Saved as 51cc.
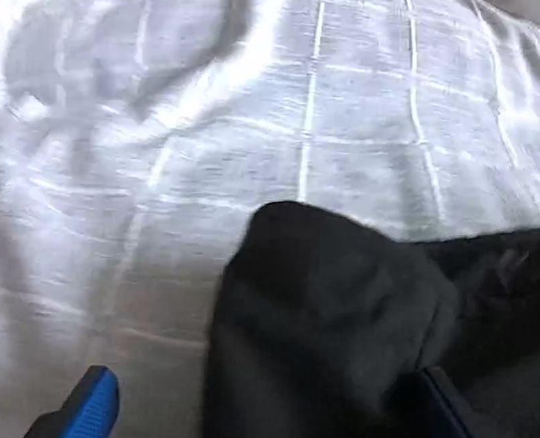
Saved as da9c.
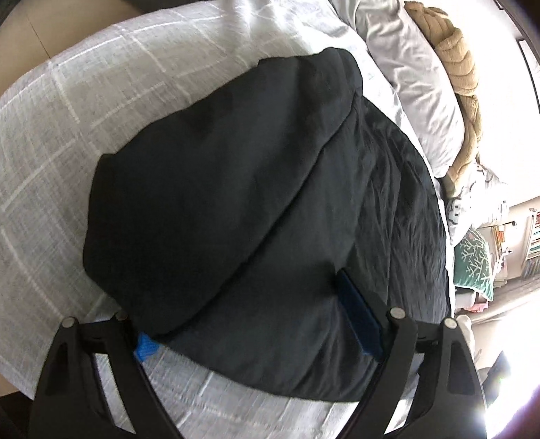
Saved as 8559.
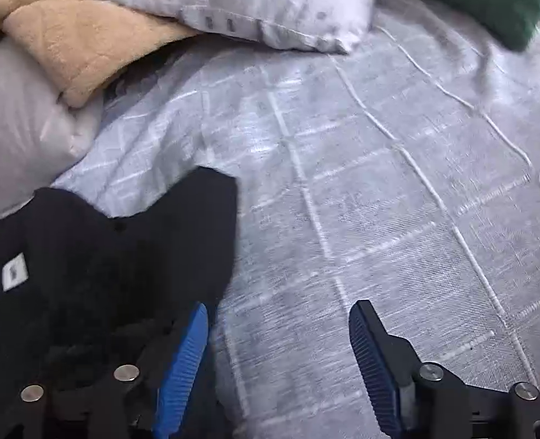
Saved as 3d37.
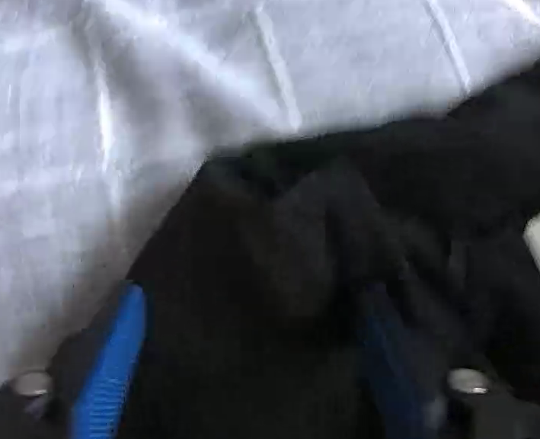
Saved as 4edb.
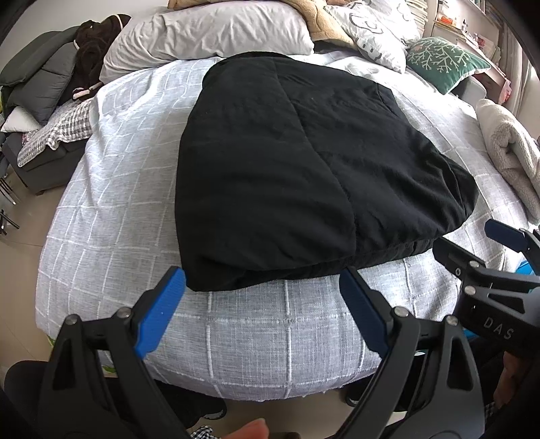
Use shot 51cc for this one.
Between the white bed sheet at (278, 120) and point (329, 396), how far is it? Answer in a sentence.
They're about 16 centimeters apart.
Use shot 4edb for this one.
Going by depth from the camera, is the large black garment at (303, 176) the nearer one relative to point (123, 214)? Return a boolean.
true
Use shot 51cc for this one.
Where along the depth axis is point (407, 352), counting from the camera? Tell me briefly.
Looks like 12 centimeters.
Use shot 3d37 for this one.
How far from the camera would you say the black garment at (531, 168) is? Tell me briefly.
14 centimeters or so.
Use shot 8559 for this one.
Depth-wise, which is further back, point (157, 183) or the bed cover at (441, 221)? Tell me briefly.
Probably point (157, 183).
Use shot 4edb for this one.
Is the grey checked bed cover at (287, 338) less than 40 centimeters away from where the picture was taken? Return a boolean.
true
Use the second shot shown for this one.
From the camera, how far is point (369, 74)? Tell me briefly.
Depth: 36 centimeters.
